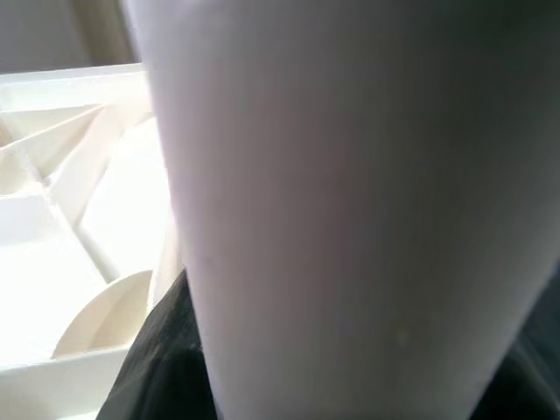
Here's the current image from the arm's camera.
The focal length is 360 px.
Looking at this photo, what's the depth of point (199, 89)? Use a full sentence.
The estimated depth of point (199, 89) from the camera is 4.7cm.

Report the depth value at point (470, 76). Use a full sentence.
The distance between the lens and point (470, 76) is 4.0cm.

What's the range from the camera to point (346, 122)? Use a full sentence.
Along the camera's viewing axis, point (346, 122) is 4.2cm out.

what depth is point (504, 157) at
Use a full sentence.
From where the picture was taken, point (504, 157) is about 4.4cm away.

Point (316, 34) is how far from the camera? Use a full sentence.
The range from the camera to point (316, 34) is 4.1cm.

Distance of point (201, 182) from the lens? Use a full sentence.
The z-distance from the camera to point (201, 182) is 5.2cm.

